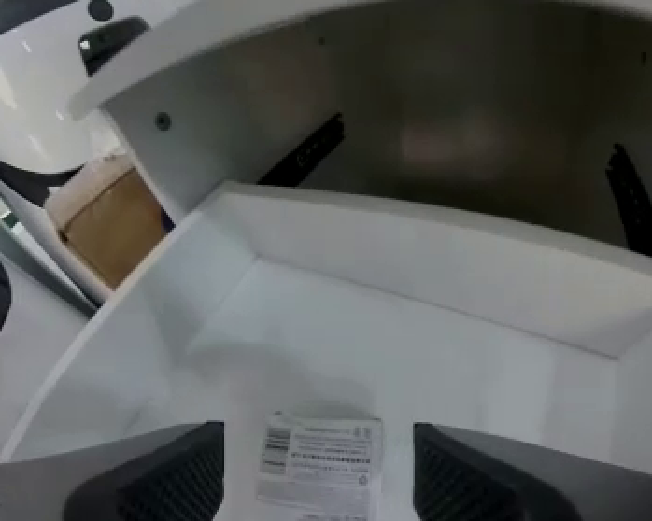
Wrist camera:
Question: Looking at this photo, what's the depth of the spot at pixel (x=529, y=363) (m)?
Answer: 0.150 metres

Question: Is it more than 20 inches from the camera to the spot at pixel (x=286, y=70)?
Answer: no

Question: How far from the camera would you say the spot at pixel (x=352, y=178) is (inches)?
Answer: 17.7 inches

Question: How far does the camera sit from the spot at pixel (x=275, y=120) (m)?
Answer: 0.292 metres

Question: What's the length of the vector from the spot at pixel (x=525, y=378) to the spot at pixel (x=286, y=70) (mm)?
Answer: 355 millimetres

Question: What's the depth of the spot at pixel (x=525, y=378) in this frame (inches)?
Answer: 5.7 inches

